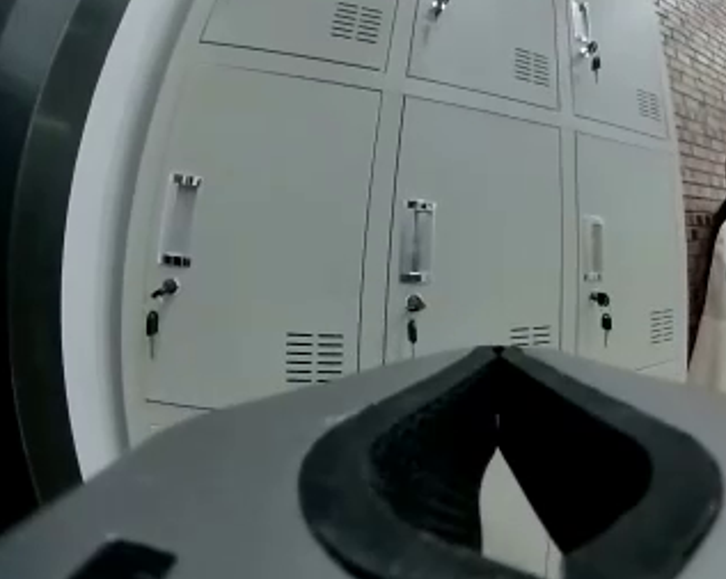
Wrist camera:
Question: Quick one: depth of the spot at pixel x=232, y=284? Report lengths in centimeters.
Answer: 43.2

Question: Please compare the spot at pixel x=685, y=127 and the spot at pixel x=296, y=188 and say which is nearer to the camera.
Answer: spot at pixel x=296, y=188

Question: How far is the spot at pixel x=539, y=127 from me, looking through this camera? Report lengths in centimeters.
Answer: 43.8

Question: Give me the depth of the spot at pixel x=548, y=51. Report lengths in centimeters.
Answer: 42.4

